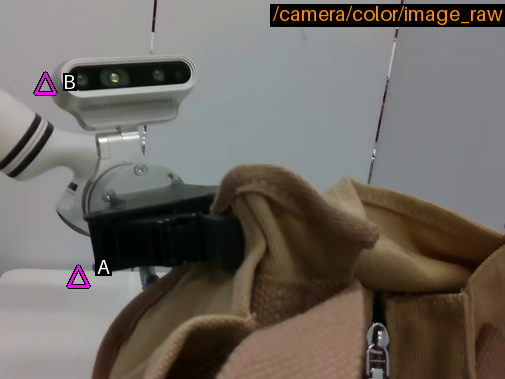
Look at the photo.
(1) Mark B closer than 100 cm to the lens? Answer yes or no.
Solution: Yes.
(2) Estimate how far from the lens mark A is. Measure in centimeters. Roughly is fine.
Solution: 78 cm.
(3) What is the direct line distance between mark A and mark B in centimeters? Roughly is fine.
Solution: 31 cm.
